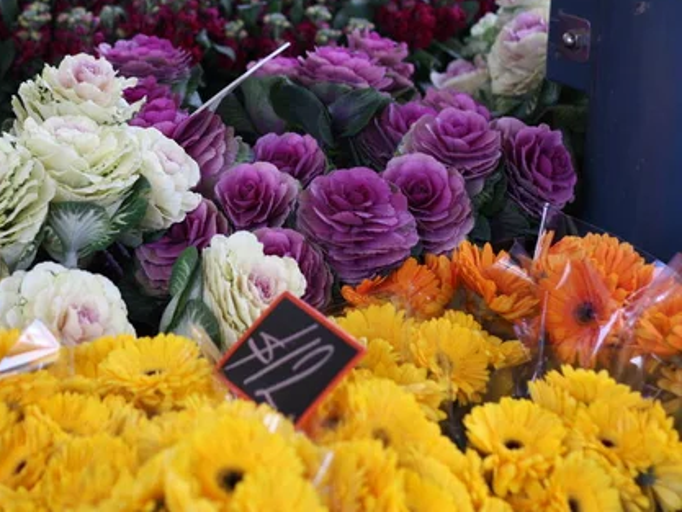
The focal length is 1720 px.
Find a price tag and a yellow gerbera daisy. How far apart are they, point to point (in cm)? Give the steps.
Price tag: pixel (290, 359), depth ~ 126.0 cm
Yellow gerbera daisy: pixel (231, 457), depth ~ 110.6 cm
Difference across the image ~ 6.7 cm
Depth difference = 126.0 - 110.6 = 15.4 cm
Distance = sqrt(difference across the image**2 + depth difference**2) = sqrt(6.7**2 + 15.4**2) = 16.8 cm
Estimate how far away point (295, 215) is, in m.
1.696
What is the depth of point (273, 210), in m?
1.660
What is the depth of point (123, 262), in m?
1.657
